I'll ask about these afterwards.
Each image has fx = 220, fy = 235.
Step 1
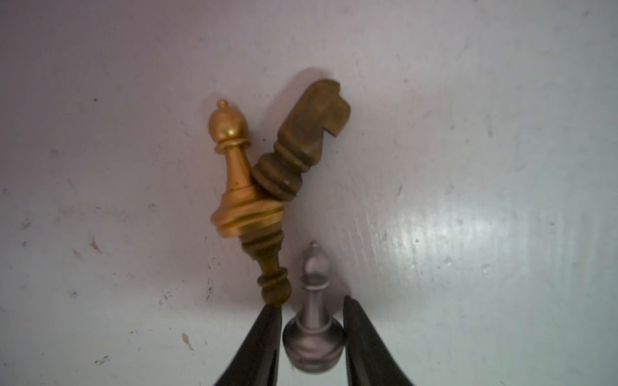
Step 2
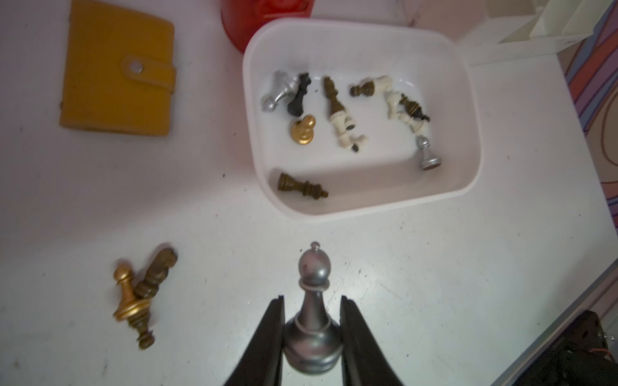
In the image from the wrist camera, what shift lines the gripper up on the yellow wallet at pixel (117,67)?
left 16.7 cm, then up 9.3 cm
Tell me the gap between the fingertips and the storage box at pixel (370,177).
19.7 cm
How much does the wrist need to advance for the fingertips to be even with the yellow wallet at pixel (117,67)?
14.9 cm
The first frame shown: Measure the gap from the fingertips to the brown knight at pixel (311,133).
7.3 cm
